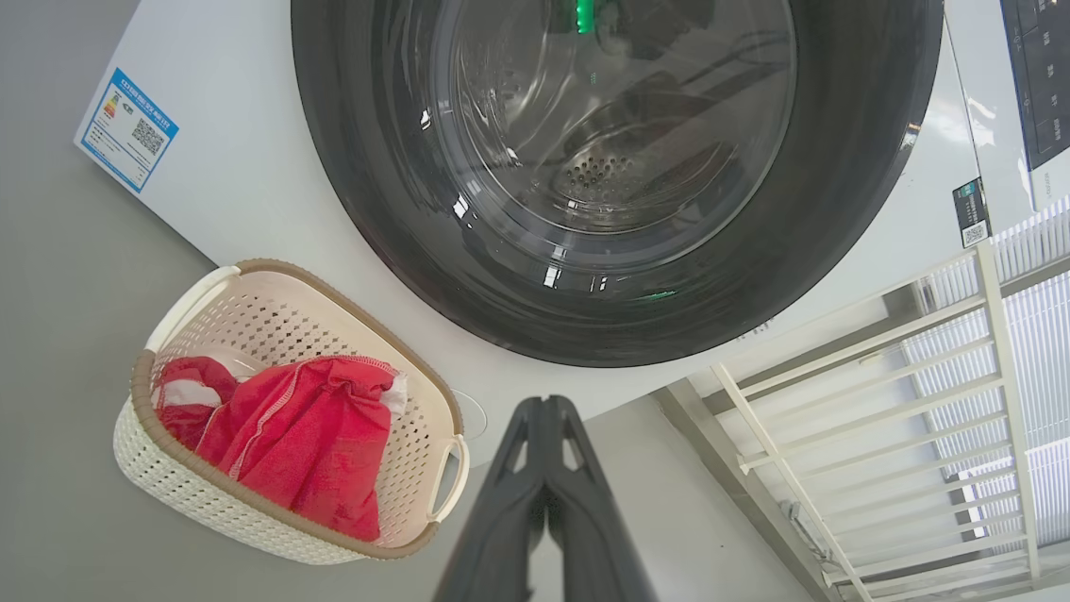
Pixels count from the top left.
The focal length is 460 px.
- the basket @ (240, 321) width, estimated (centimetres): 28.5
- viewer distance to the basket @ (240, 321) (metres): 0.464
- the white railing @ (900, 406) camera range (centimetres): 156.2
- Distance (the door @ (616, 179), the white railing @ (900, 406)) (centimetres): 163.0
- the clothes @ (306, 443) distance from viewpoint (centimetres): 39.3
